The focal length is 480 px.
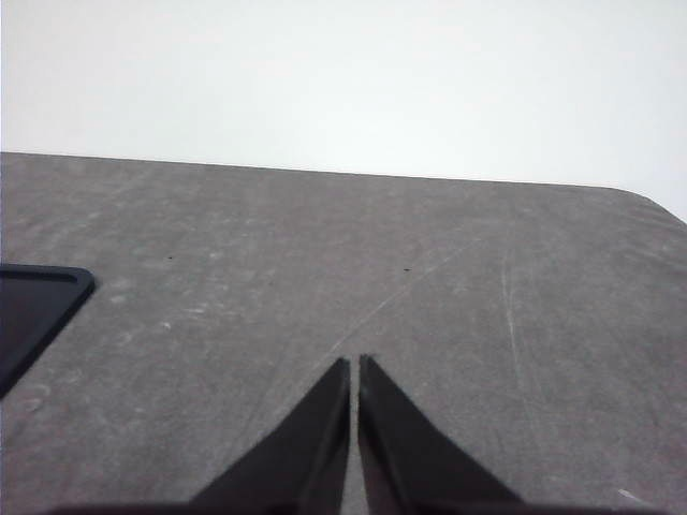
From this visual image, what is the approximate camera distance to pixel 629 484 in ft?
0.887

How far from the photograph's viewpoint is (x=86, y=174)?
647mm

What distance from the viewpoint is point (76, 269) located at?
1.357 ft

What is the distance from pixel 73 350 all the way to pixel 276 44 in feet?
1.534

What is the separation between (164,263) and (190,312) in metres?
0.089

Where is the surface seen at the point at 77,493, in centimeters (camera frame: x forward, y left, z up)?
(24.3, 13.8, -11.9)

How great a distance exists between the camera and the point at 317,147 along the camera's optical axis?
2.321 ft

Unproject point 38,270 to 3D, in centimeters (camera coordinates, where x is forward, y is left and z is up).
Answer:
(40.8, 26.3, -1.2)

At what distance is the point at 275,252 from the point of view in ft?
1.588

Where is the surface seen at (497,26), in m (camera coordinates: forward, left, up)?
(0.631, -0.187, 0.297)

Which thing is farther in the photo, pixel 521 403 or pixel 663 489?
pixel 521 403

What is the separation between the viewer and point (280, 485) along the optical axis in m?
0.071

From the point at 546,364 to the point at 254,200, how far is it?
39.1 cm

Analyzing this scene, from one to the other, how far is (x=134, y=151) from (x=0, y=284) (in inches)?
14.28

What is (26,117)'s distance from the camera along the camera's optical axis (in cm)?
68.4

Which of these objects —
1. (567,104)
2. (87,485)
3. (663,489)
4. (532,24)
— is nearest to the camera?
(87,485)

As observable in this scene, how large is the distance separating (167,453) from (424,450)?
232 mm

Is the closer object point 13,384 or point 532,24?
point 13,384

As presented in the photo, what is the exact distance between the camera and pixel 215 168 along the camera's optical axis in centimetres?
70.2

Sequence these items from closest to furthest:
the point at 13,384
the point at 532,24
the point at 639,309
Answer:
the point at 13,384 → the point at 639,309 → the point at 532,24

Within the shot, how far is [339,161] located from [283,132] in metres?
0.090

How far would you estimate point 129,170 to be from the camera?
67.2 cm

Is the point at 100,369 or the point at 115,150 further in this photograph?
the point at 115,150
